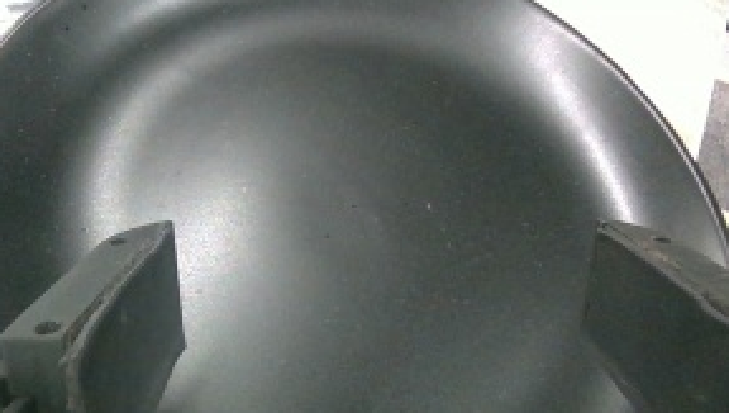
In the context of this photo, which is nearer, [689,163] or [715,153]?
[689,163]

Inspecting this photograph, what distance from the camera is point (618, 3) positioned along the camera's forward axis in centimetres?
29.4

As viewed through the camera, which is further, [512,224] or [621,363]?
[512,224]

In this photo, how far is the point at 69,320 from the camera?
6.2 cm

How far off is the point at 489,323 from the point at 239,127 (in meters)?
0.093

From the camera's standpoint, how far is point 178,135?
159mm

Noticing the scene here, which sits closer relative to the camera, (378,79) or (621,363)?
(621,363)

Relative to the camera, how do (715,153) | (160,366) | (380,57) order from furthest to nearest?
(715,153) > (380,57) > (160,366)

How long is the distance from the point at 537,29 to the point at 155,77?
0.442 feet

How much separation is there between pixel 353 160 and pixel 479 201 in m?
0.042

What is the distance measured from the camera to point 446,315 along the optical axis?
0.502ft

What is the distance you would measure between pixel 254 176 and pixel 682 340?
0.377 feet

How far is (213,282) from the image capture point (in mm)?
140

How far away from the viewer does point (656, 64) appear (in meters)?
0.274

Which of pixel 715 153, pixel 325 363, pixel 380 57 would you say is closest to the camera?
pixel 325 363

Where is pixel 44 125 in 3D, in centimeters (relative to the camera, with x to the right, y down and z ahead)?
(-8.4, -2.1, 13.9)

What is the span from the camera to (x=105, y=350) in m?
0.066

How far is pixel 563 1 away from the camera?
282 millimetres

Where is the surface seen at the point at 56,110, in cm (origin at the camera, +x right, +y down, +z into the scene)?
(-8.3, -2.6, 14.2)

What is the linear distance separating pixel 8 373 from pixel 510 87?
18.0cm

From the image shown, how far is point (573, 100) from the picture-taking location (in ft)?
0.650

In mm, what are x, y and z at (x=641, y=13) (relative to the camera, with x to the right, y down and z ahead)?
(143, -100, 294)
